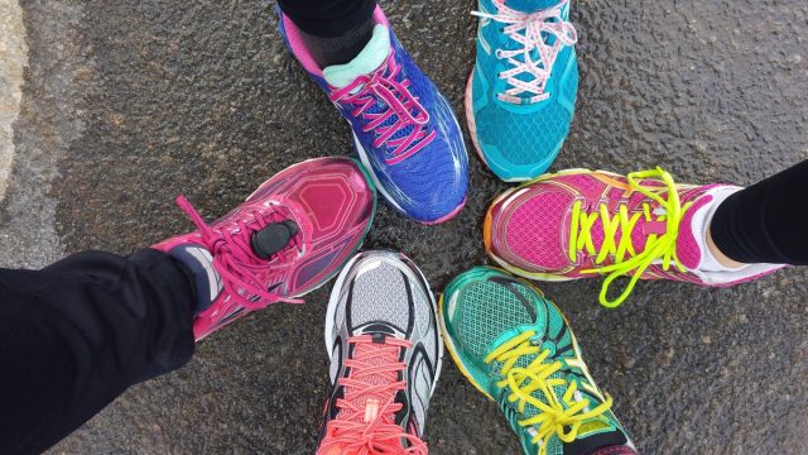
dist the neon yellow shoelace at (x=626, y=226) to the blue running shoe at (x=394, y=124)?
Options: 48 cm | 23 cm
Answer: 23 cm
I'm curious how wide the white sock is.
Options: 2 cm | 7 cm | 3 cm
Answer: 7 cm
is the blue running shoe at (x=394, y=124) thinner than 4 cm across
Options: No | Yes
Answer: No
